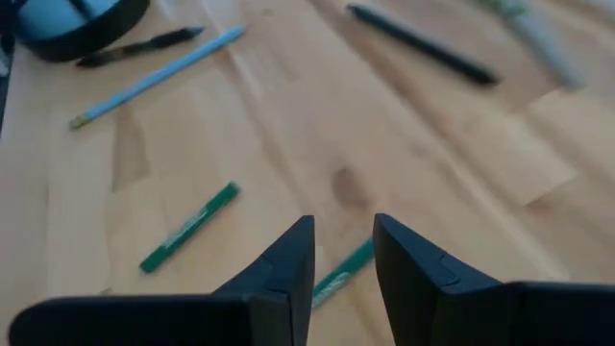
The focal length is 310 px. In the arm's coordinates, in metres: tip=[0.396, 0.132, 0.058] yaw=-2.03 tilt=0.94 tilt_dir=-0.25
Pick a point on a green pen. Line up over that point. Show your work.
Green pen: pixel (338, 277)
Spot straight below the gripper: (367, 271)
Gap right in the picture: about -0.014 m
Gap up in the picture: about -0.003 m
Picture right, in the arm's axes = (cos(yaw), sin(yaw)) = (cos(-2.03), sin(-2.03)) = (-0.443, -0.896)
Picture up, in the arm's axes = (-sin(yaw), cos(yaw)) = (0.896, -0.443)
Move = gap right * picture right + gap up * picture up = -0.014 * (-0.443, -0.896) + (-0.003) * (0.896, -0.443) = (0.004, 0.014) m
New position = tip + move = (0.396, 0.132) + (0.004, 0.014) = (0.400, 0.146) m
Length of the move = sqrt(0.004^2 + 0.014^2) = 0.015 m
Lined up already (within 0.02 m)? 0.015 < 0.02, so yes
